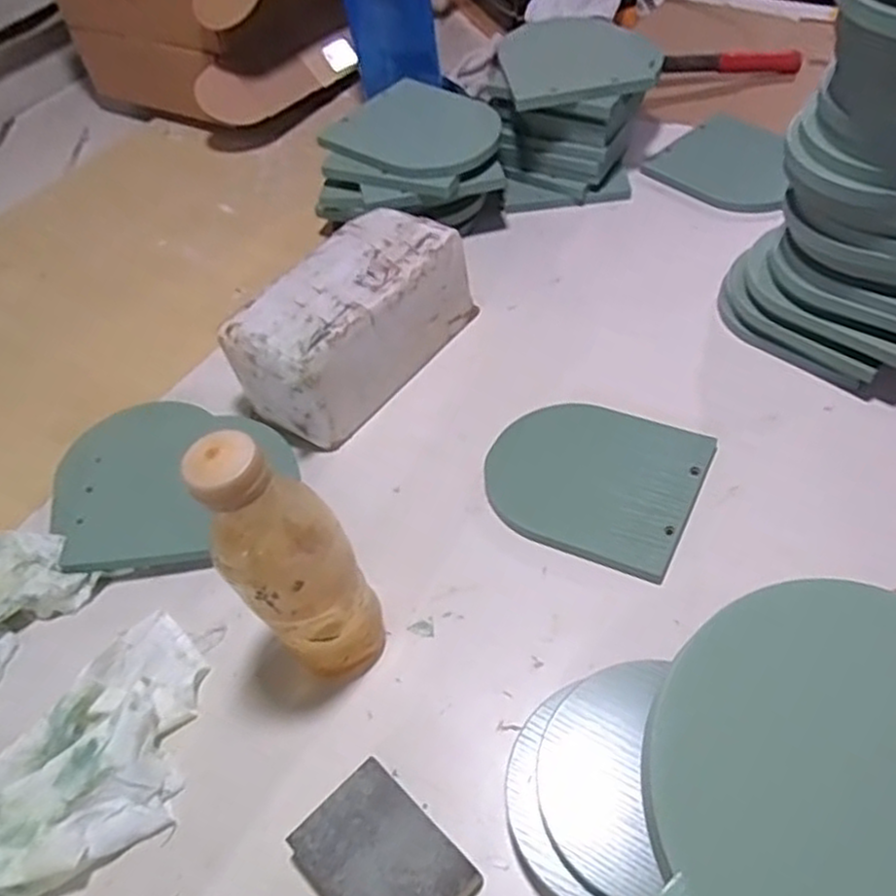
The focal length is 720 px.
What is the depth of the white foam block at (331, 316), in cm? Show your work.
Edges: (251, 407), (460, 236)
True size ≈ 24.1 cm
Size in the image = √((460 − 251)² + (407 − 236)²) = 270 px
Distance from the camera = focal length × true size / size in the image = 720 × 24.1 / 270 = 64.3 cm
